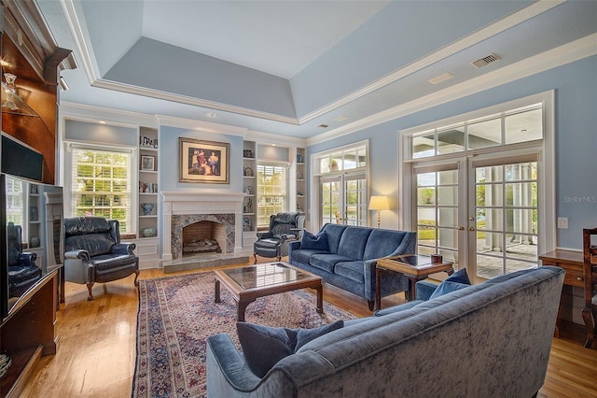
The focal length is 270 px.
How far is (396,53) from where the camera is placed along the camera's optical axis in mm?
3287

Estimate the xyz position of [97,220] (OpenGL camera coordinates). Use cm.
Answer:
(-308, -34, -419)

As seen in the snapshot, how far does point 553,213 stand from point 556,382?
69.0 inches

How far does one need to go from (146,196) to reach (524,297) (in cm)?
569

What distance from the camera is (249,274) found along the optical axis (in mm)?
3217

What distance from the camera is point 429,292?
215cm

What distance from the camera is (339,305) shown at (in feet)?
10.8

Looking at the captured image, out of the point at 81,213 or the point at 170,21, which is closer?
the point at 170,21

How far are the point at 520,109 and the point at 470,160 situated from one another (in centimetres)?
78

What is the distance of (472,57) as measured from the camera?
9.95 ft

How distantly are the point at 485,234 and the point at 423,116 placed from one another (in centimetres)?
195

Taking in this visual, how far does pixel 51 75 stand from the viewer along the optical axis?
7.66 feet

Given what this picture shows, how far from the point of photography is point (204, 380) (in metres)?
1.91

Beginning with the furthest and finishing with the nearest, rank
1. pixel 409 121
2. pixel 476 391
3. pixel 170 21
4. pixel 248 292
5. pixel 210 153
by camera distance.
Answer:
pixel 210 153 > pixel 409 121 > pixel 170 21 > pixel 248 292 > pixel 476 391

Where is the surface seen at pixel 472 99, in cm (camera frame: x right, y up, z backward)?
(233, 133, -366)

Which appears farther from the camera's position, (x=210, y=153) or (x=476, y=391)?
(x=210, y=153)

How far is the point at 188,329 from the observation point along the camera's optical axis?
2.64 meters

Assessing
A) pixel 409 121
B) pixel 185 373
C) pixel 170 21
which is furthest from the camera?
pixel 409 121

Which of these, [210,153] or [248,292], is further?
[210,153]

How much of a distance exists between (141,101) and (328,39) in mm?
3085

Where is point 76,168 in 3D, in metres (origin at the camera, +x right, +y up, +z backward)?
(-3.87, 0.53, -4.78)

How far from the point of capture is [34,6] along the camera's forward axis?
1821 mm

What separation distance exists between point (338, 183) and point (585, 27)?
425 centimetres
